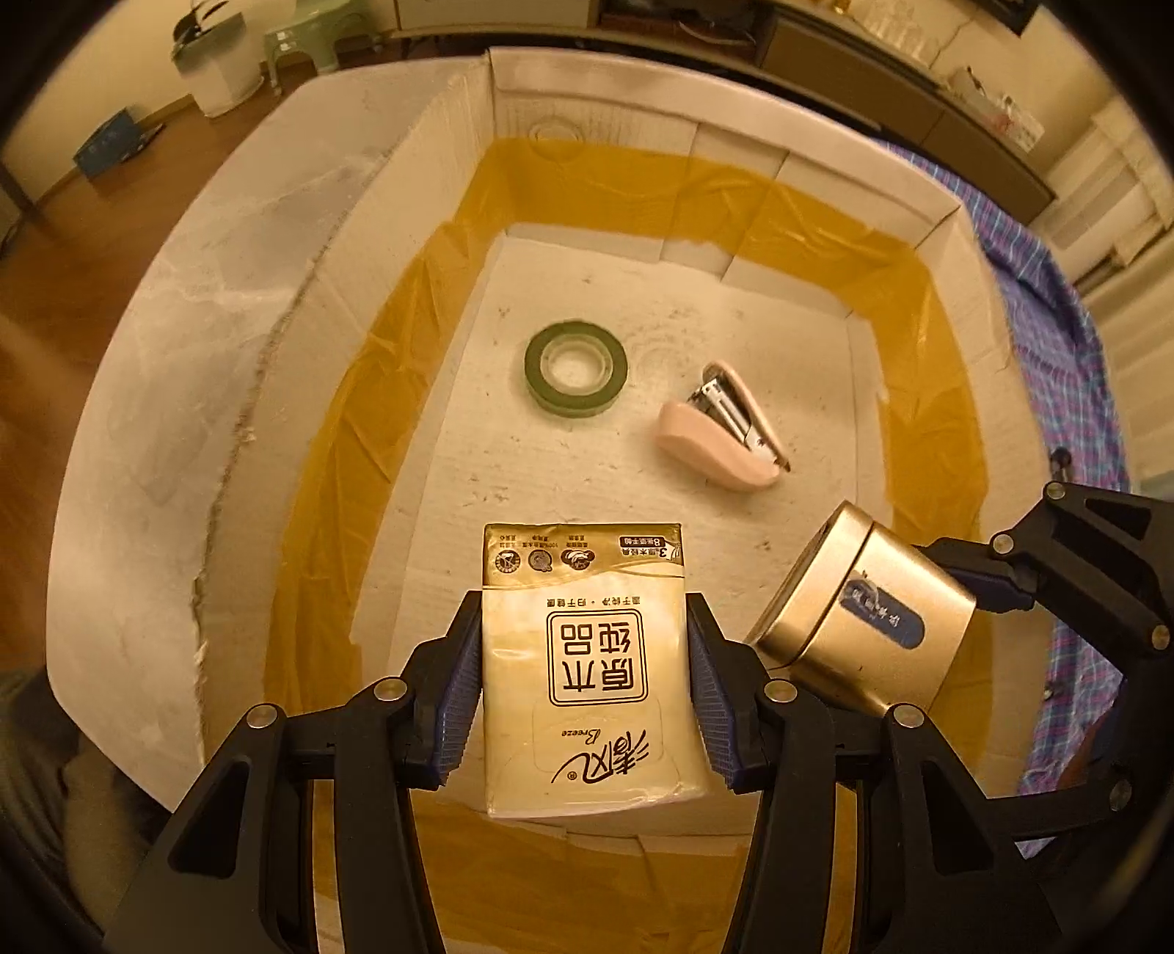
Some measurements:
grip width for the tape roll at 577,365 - 5.0 cm
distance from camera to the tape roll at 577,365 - 21.5 cm
